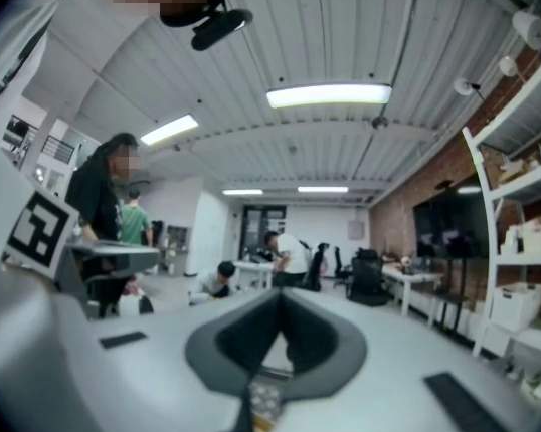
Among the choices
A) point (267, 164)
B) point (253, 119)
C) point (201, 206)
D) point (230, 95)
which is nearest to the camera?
point (230, 95)

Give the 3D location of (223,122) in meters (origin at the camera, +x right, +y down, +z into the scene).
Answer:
(-0.765, -1.493, 2.134)

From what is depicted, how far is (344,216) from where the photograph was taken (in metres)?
4.570

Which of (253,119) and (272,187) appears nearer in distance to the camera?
(253,119)

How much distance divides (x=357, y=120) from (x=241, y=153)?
2.238m

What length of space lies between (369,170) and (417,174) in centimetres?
115.5

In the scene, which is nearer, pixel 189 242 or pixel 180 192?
pixel 189 242

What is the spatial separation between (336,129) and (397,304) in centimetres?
327.7

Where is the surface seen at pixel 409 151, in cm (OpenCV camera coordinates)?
(257.7, -122.0, 201.1)

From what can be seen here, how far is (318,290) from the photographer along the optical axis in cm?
216.2

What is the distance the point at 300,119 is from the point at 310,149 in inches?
30.57

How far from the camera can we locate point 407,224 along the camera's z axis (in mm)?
2275

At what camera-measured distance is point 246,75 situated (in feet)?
4.445

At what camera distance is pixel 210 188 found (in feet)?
14.004

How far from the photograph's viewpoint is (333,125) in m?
1.834

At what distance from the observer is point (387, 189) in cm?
308.7

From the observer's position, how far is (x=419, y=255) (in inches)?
54.22

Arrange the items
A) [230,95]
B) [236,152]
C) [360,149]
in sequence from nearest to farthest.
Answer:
[230,95], [360,149], [236,152]

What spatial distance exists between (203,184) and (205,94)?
264.9 centimetres

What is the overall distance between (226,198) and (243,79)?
3.974m

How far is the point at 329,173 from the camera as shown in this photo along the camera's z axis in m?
3.415

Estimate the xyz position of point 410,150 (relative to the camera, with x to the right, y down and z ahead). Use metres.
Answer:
(2.567, -1.226, 1.975)

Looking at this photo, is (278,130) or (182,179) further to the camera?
(182,179)
